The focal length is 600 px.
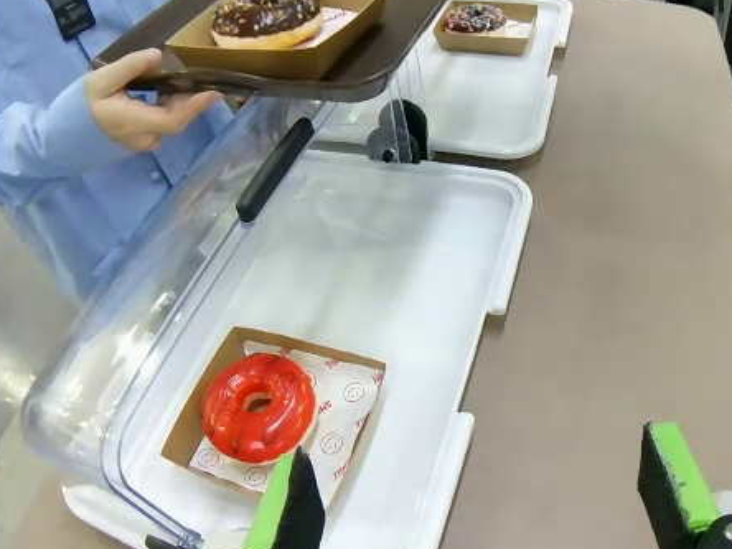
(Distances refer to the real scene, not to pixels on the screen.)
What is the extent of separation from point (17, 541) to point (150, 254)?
299mm

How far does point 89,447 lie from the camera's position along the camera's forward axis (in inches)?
11.30

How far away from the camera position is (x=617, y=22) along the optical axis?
85.8 cm

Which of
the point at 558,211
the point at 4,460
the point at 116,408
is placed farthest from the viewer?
the point at 4,460

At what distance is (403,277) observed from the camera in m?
0.552

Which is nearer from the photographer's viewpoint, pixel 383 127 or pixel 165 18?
pixel 165 18

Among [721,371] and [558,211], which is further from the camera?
[558,211]

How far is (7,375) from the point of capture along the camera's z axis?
1.671 m

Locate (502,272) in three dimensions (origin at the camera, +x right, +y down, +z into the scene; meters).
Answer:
(0.118, -0.001, 0.511)

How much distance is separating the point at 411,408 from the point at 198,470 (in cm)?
17.5

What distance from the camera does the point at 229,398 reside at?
44.8cm

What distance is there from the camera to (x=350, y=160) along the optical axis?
2.145 feet

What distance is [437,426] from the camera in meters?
0.450

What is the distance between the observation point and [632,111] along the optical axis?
0.690 meters

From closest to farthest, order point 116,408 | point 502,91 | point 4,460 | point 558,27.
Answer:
point 116,408 < point 502,91 < point 558,27 < point 4,460

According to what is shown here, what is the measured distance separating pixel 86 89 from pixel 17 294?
71.70 inches

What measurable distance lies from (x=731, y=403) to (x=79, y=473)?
18.78 inches

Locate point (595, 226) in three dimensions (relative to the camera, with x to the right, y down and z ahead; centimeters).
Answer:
(23.0, -4.9, 56.8)

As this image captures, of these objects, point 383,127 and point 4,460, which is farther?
point 4,460

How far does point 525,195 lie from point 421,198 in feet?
0.360

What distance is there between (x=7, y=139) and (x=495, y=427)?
1.557ft

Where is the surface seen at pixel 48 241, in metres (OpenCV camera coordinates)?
(-0.361, -0.037, 0.613)

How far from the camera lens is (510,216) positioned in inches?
21.98
